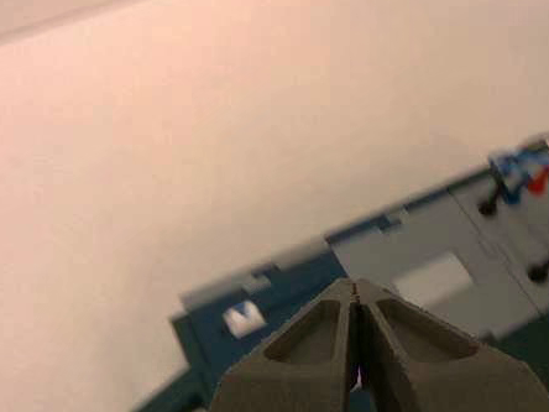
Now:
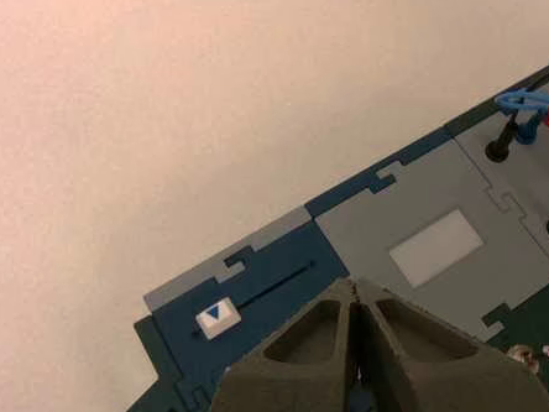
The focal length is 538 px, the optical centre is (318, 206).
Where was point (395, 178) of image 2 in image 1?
[401, 222]
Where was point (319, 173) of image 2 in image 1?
[331, 222]
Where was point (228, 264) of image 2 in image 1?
[254, 275]
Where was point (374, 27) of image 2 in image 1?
[385, 106]
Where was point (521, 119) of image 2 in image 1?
[508, 181]
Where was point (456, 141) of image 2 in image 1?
[453, 196]
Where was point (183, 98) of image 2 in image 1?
[217, 148]
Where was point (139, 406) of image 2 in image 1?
[170, 388]
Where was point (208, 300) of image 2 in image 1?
[236, 304]
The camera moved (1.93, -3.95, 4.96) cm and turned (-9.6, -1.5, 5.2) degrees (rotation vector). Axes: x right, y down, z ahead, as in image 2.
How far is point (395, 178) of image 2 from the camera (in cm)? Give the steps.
Same point in image 1: (401, 222)
Lens distortion: small
With the camera's turn undone = (401, 222) rotated by (9.6, 1.5, -5.2) degrees = (413, 123)
Disparity in y = 123 − 178 = -55 px
Pixels from centre = 123 − 206 = -83 px
Depth = (focal length × move down − pixels from centre × move ahead) / disparity = (538 × (-3.95) − (-83) × 4.96) / (-55) = (-2125.1 − (-411.68)) / (-55) = -1713.42 / (-55) = 31.2 cm
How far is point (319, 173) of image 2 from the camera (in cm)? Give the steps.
Same point in image 1: (331, 222)
Lens distortion: small
With the camera's turn undone = (331, 222) rotated by (9.6, 1.5, -5.2) degrees = (343, 130)
Disparity in y = 130 − 173 = -43 px
Pixels from centre = 130 − 206 = -76 px
Depth = (focal length × move down − pixels from centre × move ahead) / disparity = (538 × (-3.95) − (-76) × 4.96) / (-43) = (-2125.1 − (-376.96)) / (-43) = -1748.14 / (-43) = 40.7 cm
